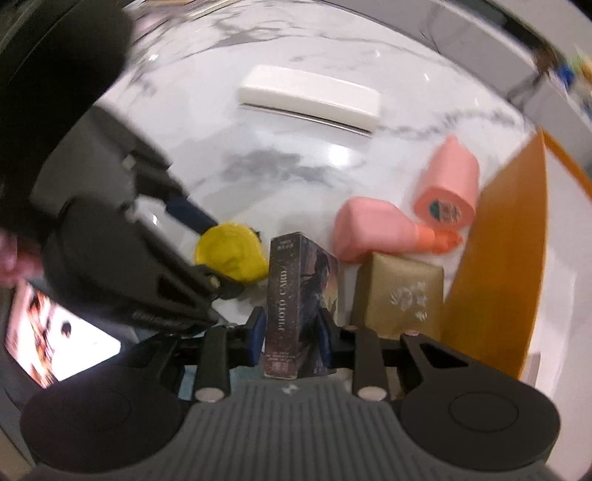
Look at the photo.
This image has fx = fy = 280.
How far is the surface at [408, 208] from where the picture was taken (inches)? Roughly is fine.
10 in from the camera.
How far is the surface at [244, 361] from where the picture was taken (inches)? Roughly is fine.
4 in from the camera.
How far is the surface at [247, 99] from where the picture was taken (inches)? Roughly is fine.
10 in from the camera.
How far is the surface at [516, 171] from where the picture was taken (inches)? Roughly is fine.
7 in from the camera.
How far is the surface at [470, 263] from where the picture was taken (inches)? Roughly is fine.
8 in from the camera.
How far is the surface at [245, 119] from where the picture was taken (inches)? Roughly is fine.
11 in from the camera.
